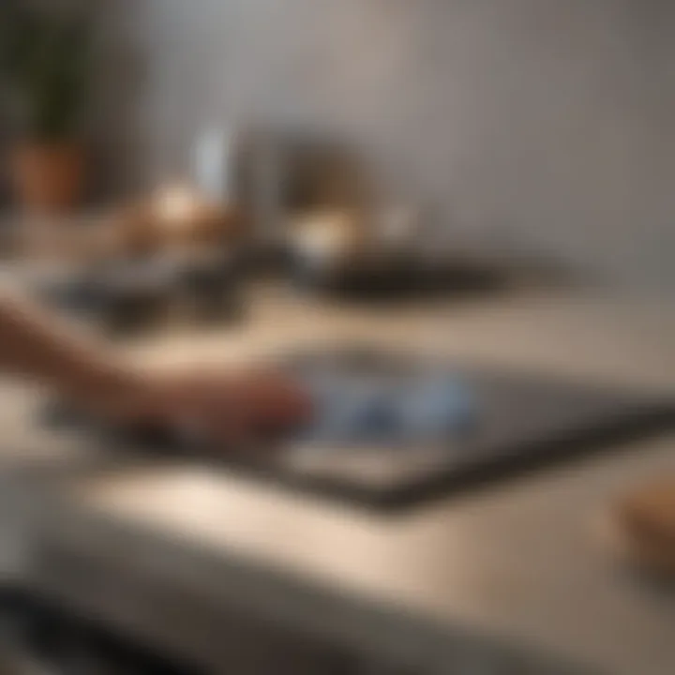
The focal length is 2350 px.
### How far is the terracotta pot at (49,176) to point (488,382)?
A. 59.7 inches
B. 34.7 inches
A

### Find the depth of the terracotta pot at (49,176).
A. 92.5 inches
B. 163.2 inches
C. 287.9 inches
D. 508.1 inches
B

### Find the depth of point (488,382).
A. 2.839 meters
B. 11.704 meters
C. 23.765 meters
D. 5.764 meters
A

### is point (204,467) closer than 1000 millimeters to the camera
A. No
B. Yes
A

